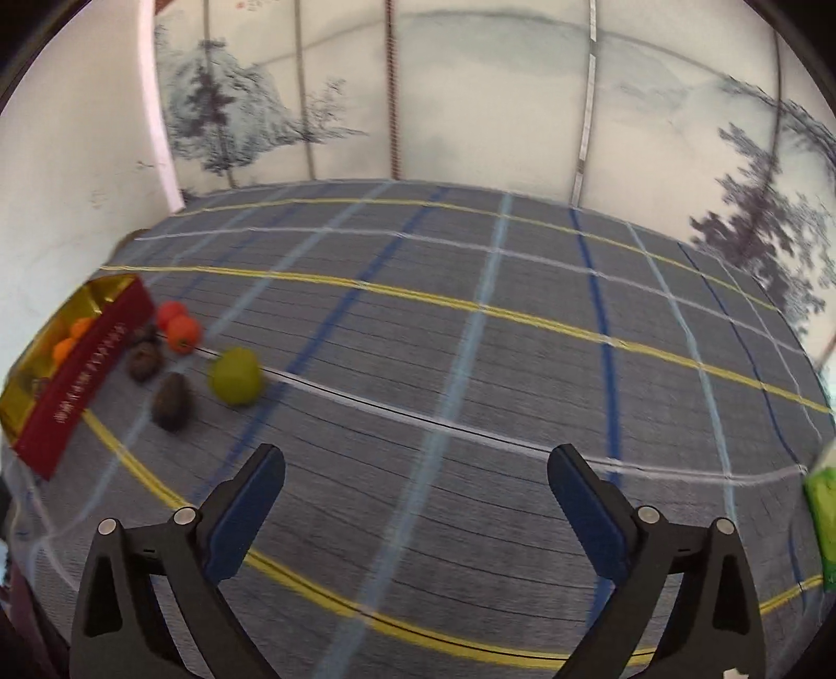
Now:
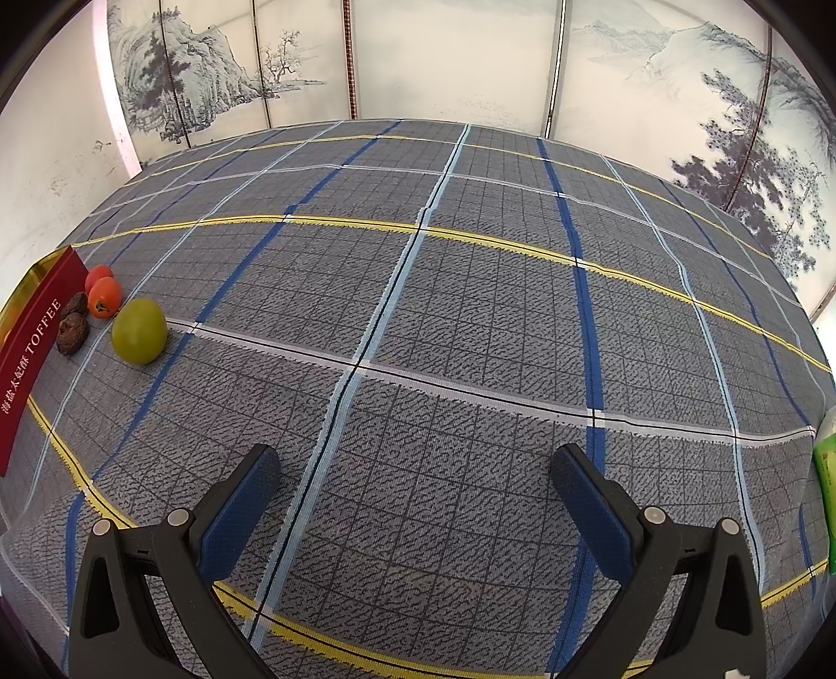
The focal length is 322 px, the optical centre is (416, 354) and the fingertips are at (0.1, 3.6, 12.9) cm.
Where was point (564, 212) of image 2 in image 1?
[595, 290]
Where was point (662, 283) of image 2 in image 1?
[674, 352]
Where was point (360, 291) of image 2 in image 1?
[436, 361]
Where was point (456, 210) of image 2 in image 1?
[508, 290]
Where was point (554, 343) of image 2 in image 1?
[586, 408]
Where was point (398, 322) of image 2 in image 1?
[469, 389]
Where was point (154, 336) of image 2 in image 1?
[252, 382]
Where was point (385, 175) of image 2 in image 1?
[443, 248]
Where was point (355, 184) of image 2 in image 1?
[419, 256]
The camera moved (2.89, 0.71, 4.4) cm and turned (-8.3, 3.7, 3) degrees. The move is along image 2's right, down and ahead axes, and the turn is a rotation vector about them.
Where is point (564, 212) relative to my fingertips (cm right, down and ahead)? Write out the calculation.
Match in image 1: (595, 290)
Lens distortion: too large to triangulate
Depth by eye: about 22.4 cm
Right of the camera: about 12.1 cm
Down from the camera: about -11.6 cm
Offset = (right, down, depth) - fingertips = (12.1, -11.6, 22.4) - (0.1, 3.6, 12.9) = (12.0, -15.2, 9.5) cm
Would the fingertips close on that exact spot? no
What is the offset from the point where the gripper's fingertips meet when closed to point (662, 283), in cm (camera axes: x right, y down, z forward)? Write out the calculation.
Match in image 1: (674, 352)
Lens distortion: too large to triangulate
Depth by eye: about 17.7 cm
Right of the camera: about 17.7 cm
Down from the camera: about -5.1 cm
Offset = (right, down, depth) - fingertips = (17.7, -5.1, 17.7) - (0.1, 3.6, 12.9) = (17.6, -8.7, 4.8) cm
Would the fingertips close on that exact spot? no
